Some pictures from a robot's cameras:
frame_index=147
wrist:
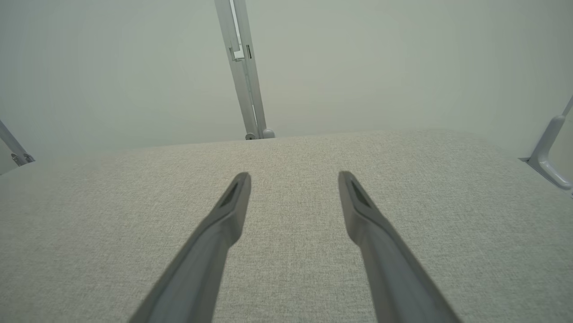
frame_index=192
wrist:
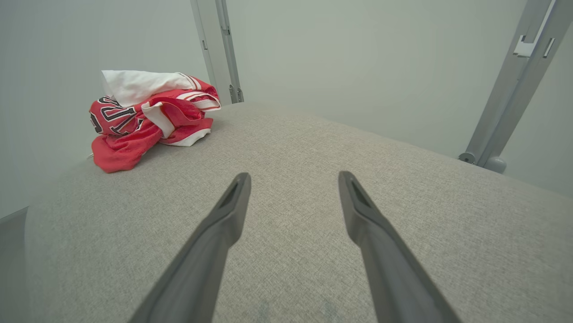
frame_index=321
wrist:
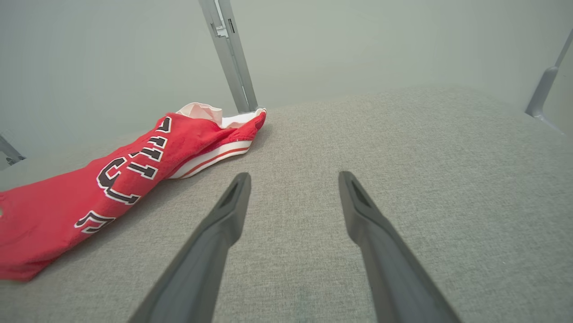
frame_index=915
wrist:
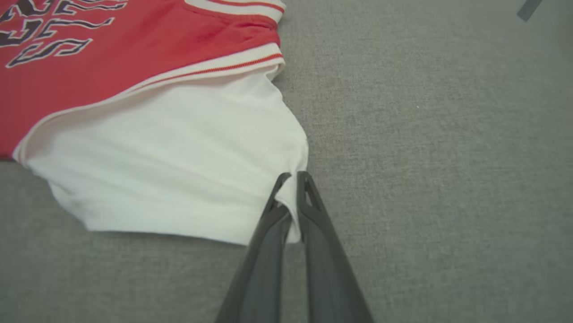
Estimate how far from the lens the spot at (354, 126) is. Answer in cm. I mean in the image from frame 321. Approximately 30.9 cm
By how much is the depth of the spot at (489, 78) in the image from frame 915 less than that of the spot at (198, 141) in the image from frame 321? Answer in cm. 11.3 cm
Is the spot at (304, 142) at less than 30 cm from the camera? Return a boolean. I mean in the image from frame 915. True
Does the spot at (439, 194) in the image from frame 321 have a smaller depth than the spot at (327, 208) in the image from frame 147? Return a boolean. True
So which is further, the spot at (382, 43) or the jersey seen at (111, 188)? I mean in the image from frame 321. The spot at (382, 43)
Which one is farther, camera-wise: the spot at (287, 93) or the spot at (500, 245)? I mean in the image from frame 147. The spot at (287, 93)
